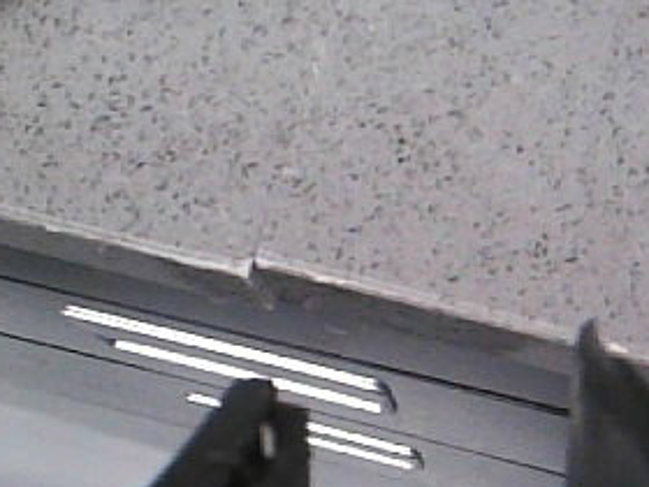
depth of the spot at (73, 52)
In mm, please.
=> 328
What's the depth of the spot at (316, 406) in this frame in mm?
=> 655
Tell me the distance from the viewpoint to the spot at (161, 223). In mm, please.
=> 309
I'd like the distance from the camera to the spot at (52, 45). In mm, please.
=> 329
